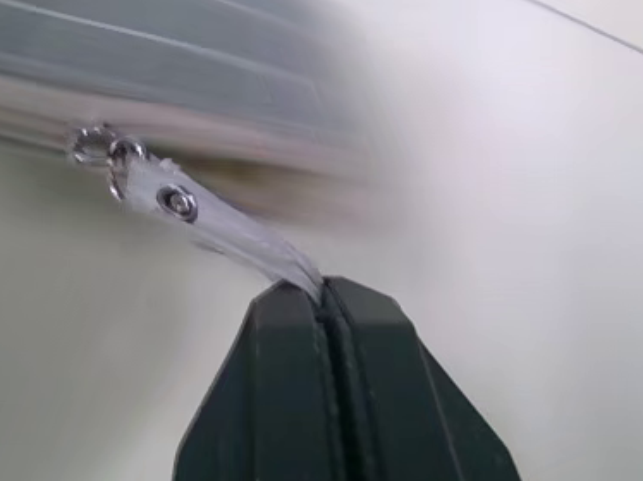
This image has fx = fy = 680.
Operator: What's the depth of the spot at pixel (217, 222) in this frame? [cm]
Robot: ~10 cm
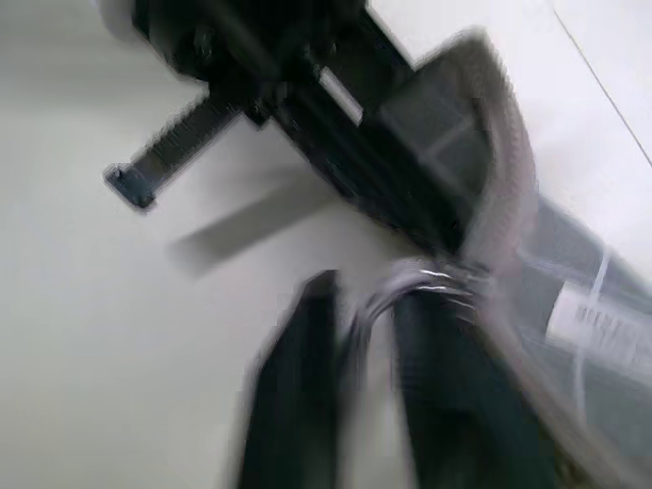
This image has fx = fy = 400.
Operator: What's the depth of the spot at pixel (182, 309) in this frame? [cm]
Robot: ~13 cm
